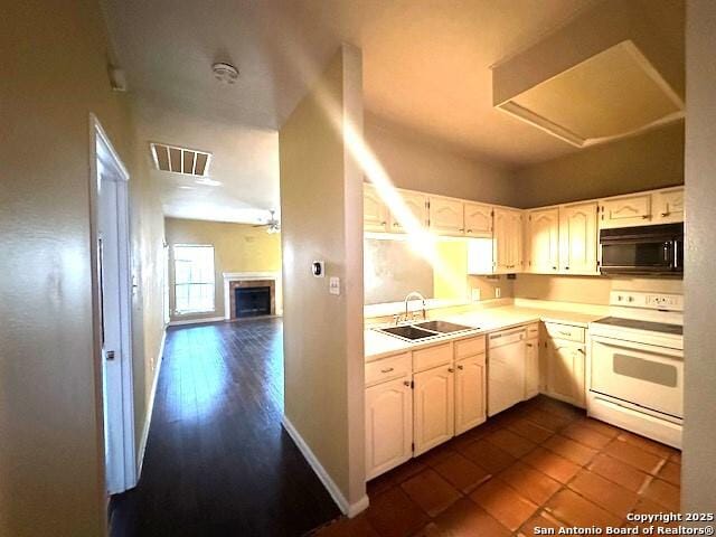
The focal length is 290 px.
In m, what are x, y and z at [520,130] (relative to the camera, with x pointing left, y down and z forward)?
(-1.58, -1.34, 2.78)

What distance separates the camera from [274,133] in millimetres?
2740

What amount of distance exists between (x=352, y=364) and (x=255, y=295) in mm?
7081

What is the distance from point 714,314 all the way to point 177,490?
2.80 metres

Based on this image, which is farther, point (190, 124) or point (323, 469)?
point (190, 124)

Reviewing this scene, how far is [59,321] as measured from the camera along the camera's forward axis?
856 millimetres

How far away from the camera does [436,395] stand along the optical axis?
2248 millimetres

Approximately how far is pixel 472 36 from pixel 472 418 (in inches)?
110

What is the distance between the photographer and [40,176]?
77cm

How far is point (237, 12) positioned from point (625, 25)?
75.7 inches

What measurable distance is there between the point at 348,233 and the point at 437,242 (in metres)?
2.21

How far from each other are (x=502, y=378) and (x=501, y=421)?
40cm

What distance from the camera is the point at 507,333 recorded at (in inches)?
109

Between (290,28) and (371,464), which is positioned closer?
(290,28)

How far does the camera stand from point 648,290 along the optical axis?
2814 millimetres

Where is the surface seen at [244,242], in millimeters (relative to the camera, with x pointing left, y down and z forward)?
(3184, -737, 8008)

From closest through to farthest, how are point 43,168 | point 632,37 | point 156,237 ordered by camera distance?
1. point 43,168
2. point 632,37
3. point 156,237

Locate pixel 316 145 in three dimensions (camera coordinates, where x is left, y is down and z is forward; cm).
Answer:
(29, -84, 197)

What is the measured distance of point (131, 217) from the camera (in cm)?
204

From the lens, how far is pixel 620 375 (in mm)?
2537

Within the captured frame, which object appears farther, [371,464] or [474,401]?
[474,401]

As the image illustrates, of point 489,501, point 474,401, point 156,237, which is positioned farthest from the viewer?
point 156,237

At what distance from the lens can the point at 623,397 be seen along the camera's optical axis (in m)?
2.52
